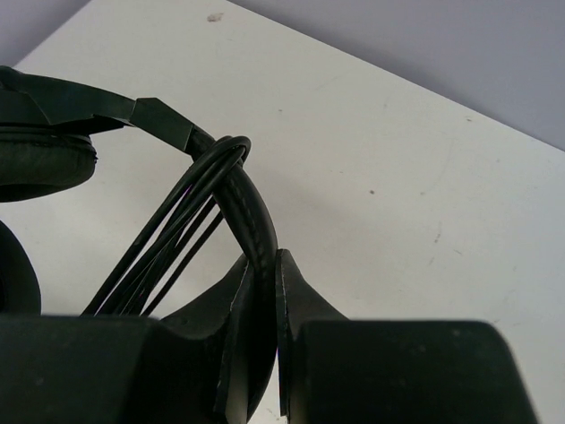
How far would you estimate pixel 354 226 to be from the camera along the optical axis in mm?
506

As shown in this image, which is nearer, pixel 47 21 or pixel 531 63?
pixel 531 63

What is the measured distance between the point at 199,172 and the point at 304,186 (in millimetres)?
422

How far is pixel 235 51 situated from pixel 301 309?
65.6 centimetres

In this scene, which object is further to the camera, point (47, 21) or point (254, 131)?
point (47, 21)

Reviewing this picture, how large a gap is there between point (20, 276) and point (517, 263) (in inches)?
21.24

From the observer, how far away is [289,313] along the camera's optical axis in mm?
85

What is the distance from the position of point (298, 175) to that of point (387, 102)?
19.9 centimetres

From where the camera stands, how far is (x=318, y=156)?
1.817 feet

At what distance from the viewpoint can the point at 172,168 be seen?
0.564 m

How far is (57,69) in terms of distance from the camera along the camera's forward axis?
0.667m

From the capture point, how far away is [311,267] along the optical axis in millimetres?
487

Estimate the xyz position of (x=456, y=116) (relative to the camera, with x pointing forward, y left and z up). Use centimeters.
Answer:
(56.4, -28.0, 15.5)

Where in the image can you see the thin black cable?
(167, 237)

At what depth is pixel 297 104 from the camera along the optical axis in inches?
23.45

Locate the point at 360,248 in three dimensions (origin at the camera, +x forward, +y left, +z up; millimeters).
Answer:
(492, -109, -52)

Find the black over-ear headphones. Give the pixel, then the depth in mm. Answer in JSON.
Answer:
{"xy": [49, 164], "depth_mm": 130}

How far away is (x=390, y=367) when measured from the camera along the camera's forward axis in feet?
0.103

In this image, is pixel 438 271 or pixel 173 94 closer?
pixel 438 271
